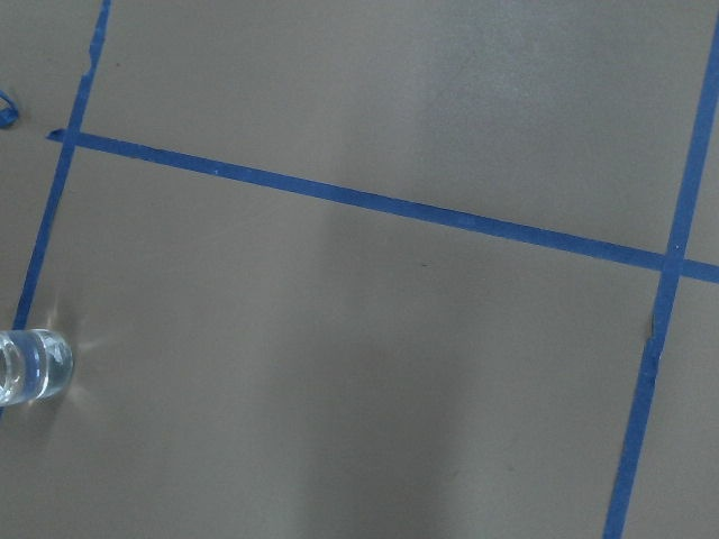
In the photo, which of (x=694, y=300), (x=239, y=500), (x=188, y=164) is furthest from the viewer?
(x=188, y=164)

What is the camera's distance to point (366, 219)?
0.331 m

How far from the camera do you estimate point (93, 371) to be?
0.351 m

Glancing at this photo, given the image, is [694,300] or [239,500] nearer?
[694,300]

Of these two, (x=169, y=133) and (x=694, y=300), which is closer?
(x=694, y=300)

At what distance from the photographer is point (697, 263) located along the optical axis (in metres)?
0.301

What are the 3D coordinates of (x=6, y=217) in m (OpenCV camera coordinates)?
(-0.253, -0.036, 0.370)

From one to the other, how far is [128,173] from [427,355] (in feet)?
0.776

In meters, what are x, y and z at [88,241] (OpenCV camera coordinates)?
(-0.188, -0.018, 0.359)

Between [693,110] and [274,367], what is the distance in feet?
0.980

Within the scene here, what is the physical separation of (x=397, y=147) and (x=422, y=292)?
0.094 m

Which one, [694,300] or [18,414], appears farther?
[18,414]

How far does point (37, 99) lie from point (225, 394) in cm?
25.3

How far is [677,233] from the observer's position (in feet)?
0.995

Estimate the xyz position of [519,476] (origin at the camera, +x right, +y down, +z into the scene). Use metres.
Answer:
(0.094, 0.123, 0.306)

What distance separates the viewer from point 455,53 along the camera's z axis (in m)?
0.330

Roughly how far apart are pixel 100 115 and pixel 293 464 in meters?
0.273

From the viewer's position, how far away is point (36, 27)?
37.8 centimetres

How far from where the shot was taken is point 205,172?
35.0 cm

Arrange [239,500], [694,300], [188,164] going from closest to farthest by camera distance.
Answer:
[694,300] → [239,500] → [188,164]

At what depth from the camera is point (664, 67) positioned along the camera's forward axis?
0.311 meters

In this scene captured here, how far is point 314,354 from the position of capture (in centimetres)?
33.0

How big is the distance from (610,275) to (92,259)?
336mm
